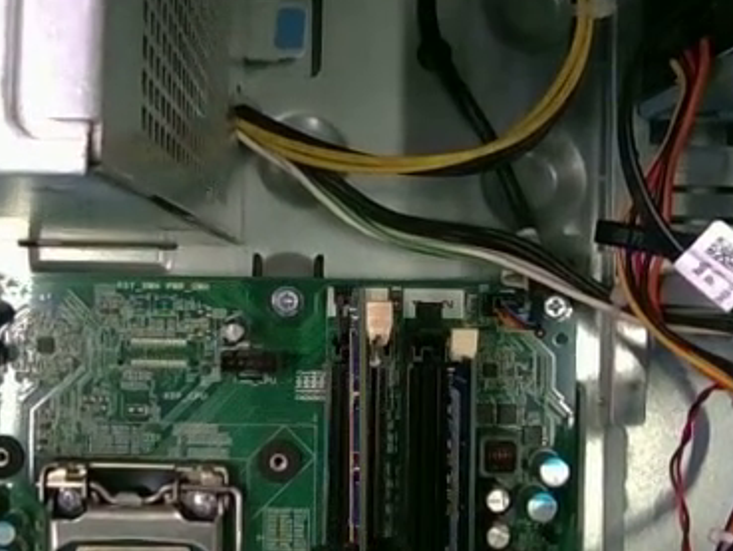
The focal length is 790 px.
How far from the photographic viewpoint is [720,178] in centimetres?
22.6

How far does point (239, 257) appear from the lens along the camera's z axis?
0.219 m

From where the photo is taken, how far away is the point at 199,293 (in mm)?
210

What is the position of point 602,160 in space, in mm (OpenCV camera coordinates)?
(66, -32, 226)

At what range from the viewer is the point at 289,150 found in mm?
195

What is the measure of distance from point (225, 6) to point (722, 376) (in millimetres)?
148

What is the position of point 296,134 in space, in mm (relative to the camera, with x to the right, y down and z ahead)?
(-18, -35, 197)

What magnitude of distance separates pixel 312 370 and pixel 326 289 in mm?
22

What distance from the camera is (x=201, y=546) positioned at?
0.669 feet

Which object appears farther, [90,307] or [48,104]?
[90,307]

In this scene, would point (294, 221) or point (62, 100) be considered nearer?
point (62, 100)

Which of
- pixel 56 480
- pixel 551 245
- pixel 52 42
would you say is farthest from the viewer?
pixel 551 245

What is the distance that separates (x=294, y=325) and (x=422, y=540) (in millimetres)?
64

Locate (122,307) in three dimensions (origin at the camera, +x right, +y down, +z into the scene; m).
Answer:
(-0.066, 0.009, 0.209)

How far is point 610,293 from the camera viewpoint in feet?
0.674

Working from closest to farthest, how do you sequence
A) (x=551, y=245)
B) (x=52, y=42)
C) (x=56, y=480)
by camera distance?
(x=52, y=42) < (x=56, y=480) < (x=551, y=245)

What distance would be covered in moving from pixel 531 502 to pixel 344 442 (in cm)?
5.1

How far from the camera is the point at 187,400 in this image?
209 mm

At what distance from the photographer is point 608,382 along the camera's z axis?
0.737 ft

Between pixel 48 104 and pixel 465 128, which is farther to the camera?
pixel 465 128

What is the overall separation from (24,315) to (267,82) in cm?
9.3

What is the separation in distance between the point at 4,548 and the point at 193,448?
2.21 inches

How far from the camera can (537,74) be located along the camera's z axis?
0.744ft
